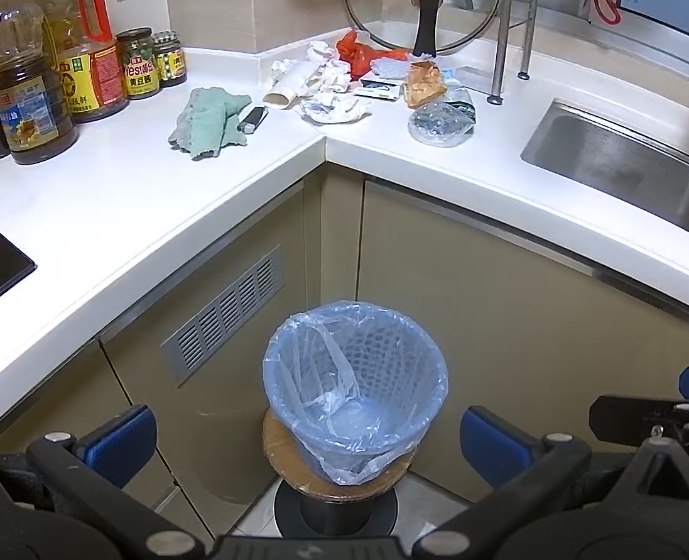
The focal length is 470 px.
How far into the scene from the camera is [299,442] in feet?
1.937

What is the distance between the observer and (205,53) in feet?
2.511

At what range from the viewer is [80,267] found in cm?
39.2

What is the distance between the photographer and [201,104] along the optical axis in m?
0.592

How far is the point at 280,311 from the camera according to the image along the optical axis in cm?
72.7

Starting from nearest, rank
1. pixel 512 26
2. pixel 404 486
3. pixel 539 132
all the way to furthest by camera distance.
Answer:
pixel 539 132
pixel 512 26
pixel 404 486

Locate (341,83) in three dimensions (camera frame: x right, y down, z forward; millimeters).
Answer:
(0, -319, 715)

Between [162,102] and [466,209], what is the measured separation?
52.8 cm

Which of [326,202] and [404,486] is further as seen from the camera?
[404,486]

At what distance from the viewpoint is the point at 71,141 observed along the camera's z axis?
59.7 centimetres

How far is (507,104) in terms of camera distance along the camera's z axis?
0.749m

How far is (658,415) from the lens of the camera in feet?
0.445

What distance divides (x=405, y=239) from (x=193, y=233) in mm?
308

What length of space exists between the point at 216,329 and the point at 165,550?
554 mm

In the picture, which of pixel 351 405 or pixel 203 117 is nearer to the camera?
pixel 203 117

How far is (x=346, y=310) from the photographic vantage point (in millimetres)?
696

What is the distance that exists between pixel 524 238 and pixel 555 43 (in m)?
0.613

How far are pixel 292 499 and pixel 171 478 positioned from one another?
0.466 meters

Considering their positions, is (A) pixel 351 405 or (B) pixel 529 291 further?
(A) pixel 351 405

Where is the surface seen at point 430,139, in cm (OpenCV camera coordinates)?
(11.2, -18.0, 57.8)

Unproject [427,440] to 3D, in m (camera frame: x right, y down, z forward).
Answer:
(0.169, 0.317, 0.886)

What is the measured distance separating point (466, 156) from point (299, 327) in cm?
32.9

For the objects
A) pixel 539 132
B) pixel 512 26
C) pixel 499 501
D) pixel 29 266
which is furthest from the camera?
pixel 512 26
